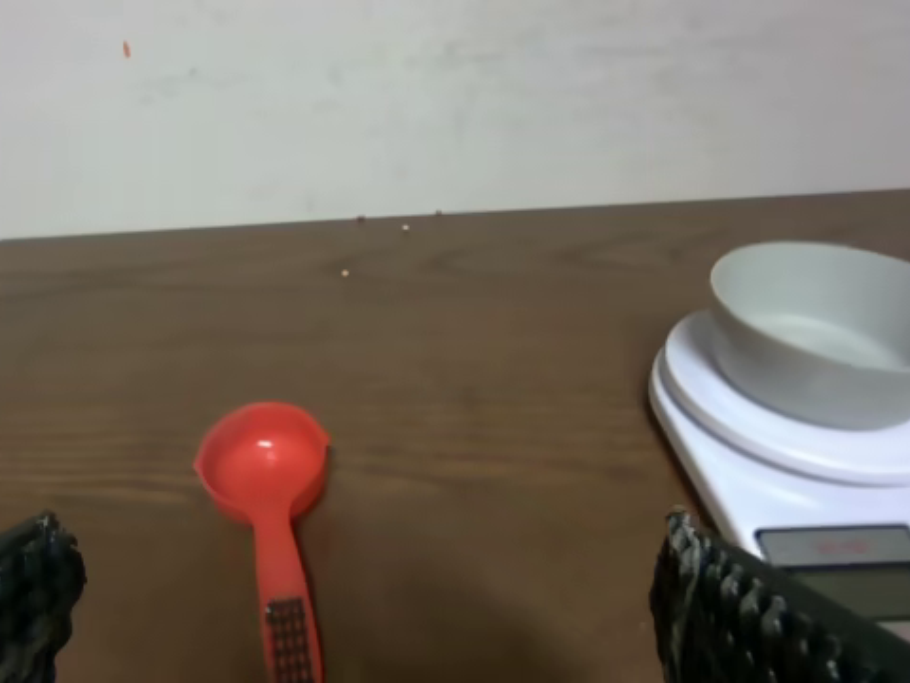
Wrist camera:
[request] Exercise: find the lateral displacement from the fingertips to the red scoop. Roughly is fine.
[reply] 0.06 m left.
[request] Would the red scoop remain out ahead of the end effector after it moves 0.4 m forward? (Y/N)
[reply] N.
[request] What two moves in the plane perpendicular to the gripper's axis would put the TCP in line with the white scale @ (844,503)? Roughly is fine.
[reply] 0.21 m right; 0.11 m down.
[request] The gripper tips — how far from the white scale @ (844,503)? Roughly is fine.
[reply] 0.28 m.
